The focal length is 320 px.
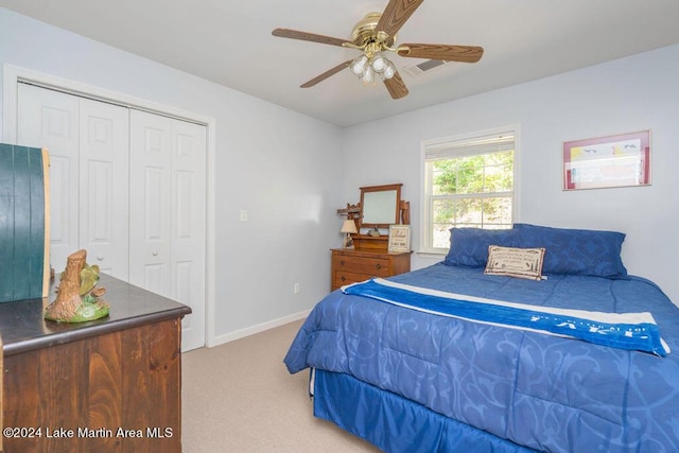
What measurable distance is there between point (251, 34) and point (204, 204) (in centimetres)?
151

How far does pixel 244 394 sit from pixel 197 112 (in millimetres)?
2357

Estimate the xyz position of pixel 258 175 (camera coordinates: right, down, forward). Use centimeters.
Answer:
(-86, -54, 336)

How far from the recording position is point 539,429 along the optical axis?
3.56ft

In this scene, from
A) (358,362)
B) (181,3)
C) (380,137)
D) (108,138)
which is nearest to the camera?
(358,362)

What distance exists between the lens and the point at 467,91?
315 centimetres

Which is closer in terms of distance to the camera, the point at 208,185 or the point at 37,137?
the point at 37,137

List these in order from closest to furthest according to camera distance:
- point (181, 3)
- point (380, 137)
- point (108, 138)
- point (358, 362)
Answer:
point (358, 362), point (181, 3), point (108, 138), point (380, 137)

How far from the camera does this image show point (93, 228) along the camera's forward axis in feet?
7.70

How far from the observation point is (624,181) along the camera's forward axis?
2508 millimetres

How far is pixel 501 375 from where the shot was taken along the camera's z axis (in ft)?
3.87

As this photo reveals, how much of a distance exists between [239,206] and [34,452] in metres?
2.55

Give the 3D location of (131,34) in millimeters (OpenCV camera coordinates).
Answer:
(-1444, -1330, 2205)

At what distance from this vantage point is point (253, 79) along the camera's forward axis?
288 centimetres

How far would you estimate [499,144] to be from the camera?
3141mm

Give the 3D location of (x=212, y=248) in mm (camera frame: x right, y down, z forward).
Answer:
(-1186, 208, 2979)

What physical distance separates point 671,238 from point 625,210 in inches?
12.9

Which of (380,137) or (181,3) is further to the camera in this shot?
(380,137)

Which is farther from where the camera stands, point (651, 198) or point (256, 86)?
point (256, 86)

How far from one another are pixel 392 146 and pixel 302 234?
1530 mm

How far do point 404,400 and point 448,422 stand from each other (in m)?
0.21

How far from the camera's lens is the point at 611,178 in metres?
2.56

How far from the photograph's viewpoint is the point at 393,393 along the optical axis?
4.94 feet
